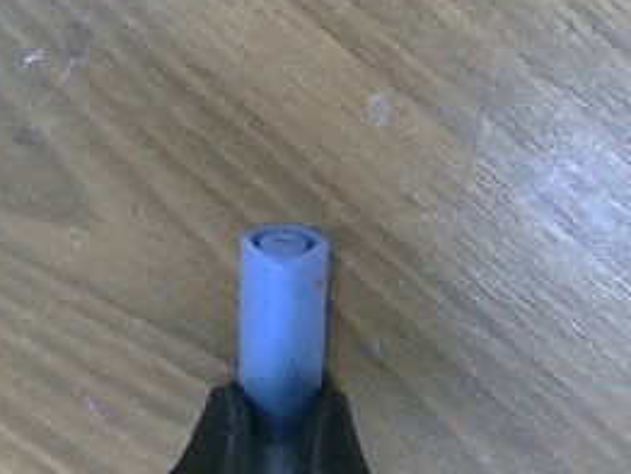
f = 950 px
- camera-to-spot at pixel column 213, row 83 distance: 12.8 cm.
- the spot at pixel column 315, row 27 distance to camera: 12.5 cm.
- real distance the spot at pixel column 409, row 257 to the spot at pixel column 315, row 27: 3.6 cm.
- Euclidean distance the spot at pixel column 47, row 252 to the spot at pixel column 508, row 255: 6.8 cm.
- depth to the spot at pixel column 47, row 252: 14.1 cm.
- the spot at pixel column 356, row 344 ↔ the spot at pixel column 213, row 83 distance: 4.5 cm.
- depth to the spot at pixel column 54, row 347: 14.8 cm.
